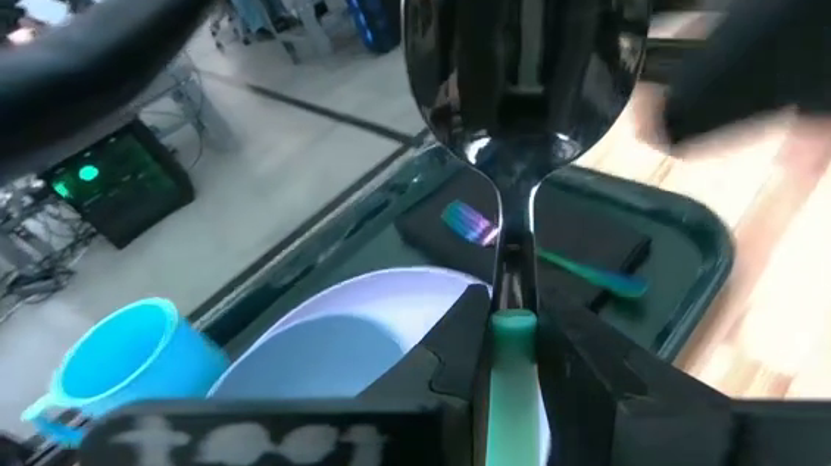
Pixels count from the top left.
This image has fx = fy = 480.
In 3D, how far are the fingertips from the black napkin near (x=580, y=234) (inches)? Tell me briefly.
12.0 in away.

